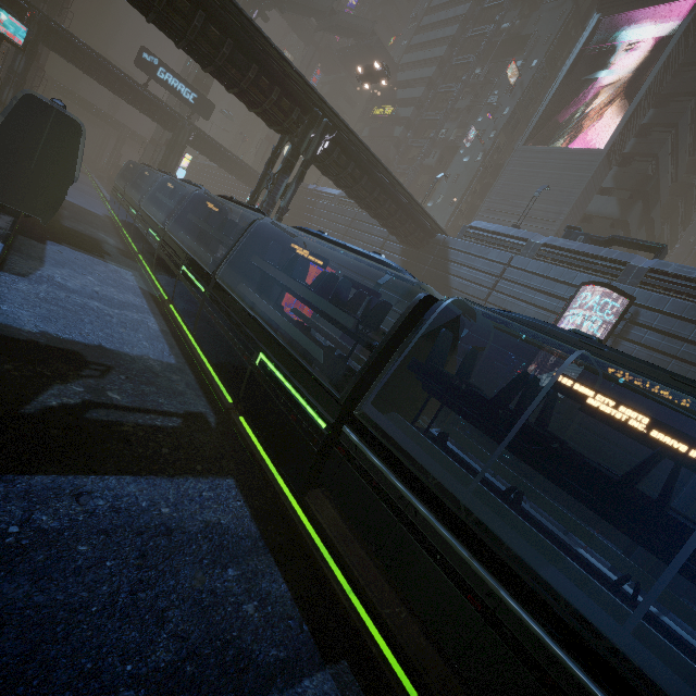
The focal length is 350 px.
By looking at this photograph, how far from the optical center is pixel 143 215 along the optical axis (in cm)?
2266

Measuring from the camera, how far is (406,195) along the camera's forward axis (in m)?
24.7

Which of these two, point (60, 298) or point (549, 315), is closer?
point (60, 298)

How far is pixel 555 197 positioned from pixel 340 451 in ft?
126

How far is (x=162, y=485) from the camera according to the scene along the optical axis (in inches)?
273

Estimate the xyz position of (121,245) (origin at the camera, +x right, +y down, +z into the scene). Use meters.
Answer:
(-16.69, -7.56, 25.61)

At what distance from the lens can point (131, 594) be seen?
4.87 meters

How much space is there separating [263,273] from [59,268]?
32.2 feet

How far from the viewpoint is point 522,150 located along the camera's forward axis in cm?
3794

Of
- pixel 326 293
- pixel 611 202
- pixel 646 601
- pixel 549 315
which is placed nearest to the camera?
pixel 646 601

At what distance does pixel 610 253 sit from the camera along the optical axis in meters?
20.5

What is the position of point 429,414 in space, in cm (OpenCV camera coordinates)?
(511, 422, 2194)

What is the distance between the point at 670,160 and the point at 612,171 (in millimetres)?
6670

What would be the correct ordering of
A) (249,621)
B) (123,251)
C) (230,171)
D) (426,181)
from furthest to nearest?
(426,181), (230,171), (123,251), (249,621)

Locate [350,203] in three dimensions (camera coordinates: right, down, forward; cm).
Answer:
(30, -1573, 3800)

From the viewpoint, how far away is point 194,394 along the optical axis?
11.0m

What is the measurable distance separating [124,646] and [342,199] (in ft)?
133

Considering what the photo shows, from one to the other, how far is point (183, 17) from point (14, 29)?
2222 cm

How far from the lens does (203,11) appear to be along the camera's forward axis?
14758mm

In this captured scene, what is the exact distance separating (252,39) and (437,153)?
127 feet

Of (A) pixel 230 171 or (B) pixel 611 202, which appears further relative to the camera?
(A) pixel 230 171

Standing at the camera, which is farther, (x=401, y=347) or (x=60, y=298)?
(x=60, y=298)

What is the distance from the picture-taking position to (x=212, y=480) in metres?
7.84
